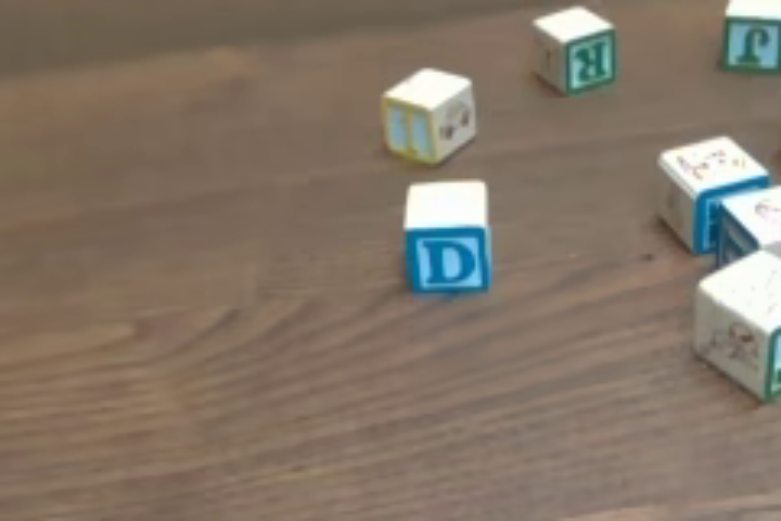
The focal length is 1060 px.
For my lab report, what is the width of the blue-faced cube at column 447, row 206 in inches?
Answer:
1.2in
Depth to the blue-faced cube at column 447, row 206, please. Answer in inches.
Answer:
15.2in
